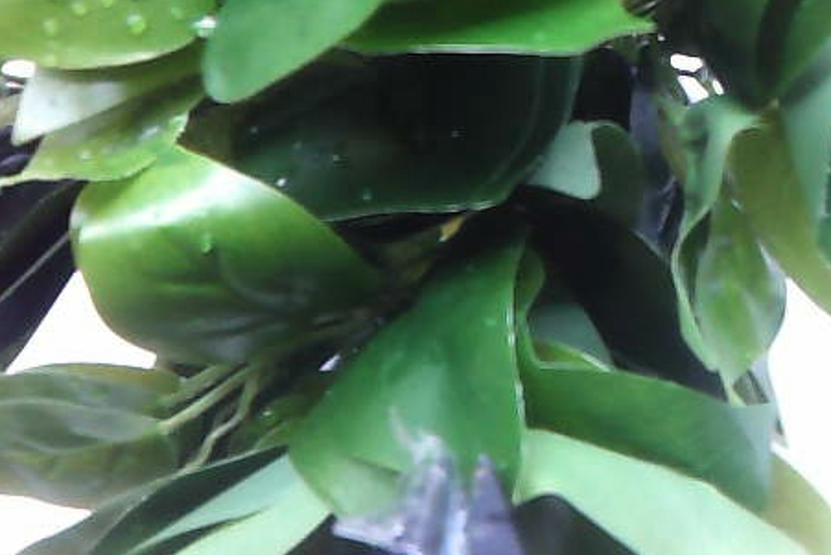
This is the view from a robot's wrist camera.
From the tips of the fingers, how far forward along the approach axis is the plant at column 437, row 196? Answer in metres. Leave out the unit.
0.050
